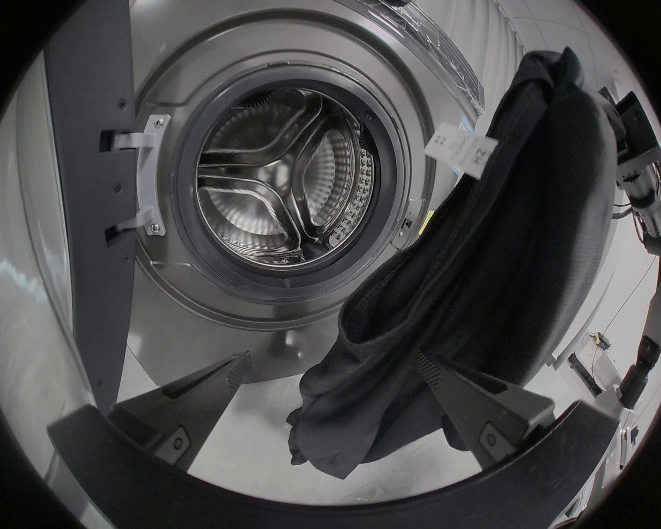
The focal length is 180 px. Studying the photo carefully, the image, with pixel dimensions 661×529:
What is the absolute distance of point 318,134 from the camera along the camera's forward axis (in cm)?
42.5

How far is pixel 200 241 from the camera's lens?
0.19 meters

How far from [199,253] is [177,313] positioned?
0.348ft

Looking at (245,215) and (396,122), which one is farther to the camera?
(245,215)

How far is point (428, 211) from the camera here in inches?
12.31

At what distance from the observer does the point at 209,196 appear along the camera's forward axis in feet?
1.31

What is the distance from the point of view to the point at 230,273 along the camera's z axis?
9.05 inches

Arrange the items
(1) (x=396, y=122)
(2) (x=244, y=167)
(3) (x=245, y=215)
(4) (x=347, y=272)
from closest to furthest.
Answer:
1. (1) (x=396, y=122)
2. (4) (x=347, y=272)
3. (2) (x=244, y=167)
4. (3) (x=245, y=215)

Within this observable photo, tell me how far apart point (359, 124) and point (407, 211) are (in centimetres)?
16.8

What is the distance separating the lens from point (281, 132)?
379mm

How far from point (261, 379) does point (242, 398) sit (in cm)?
7.1

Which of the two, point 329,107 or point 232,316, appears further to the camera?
point 329,107

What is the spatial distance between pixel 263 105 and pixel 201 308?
0.48m

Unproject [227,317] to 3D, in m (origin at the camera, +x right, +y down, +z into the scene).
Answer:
(-0.164, 0.086, 0.257)

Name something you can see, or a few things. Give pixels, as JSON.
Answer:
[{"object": "garment", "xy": [496, 261]}]

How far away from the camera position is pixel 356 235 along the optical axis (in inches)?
13.94

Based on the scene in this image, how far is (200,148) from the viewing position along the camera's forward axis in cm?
13.6

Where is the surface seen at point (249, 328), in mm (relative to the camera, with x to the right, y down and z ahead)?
(-138, 111, 283)
